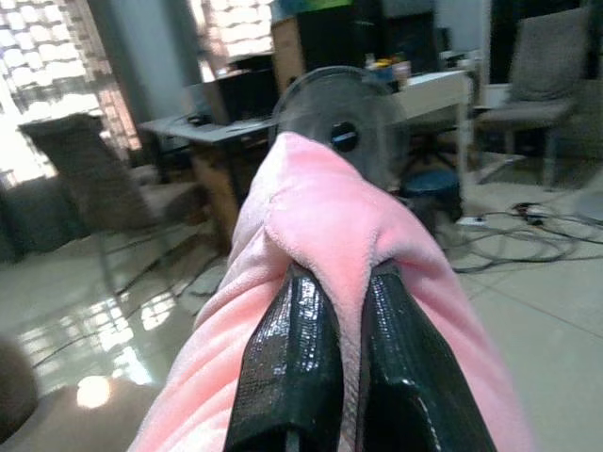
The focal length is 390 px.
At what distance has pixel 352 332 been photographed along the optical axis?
67 mm

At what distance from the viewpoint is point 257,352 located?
0.063m

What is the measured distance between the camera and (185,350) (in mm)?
117

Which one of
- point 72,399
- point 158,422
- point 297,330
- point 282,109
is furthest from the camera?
point 282,109

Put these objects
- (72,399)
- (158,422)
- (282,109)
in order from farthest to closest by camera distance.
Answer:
(282,109) → (72,399) → (158,422)

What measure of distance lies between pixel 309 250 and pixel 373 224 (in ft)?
0.063

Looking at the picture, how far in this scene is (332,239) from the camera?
8.0cm

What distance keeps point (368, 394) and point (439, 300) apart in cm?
5.5

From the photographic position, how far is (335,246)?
0.078m

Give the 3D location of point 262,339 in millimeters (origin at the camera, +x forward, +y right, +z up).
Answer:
(64, -7, -19)

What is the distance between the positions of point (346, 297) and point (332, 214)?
0.026 m

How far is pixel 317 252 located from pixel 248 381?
2.7 centimetres

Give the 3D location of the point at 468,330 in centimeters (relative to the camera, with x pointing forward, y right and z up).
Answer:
(11.3, 4.8, -3.1)

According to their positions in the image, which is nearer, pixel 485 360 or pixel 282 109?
pixel 485 360

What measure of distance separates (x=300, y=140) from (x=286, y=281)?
0.472 feet

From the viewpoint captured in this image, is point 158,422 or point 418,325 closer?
point 418,325

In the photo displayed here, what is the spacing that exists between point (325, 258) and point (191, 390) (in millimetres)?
56

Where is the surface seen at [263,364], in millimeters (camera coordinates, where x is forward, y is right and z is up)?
(61, -7, -22)

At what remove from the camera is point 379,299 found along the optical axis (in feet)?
0.222

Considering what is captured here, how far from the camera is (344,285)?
0.231 feet

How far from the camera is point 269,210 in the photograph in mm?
104

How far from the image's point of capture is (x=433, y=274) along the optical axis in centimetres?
10.9
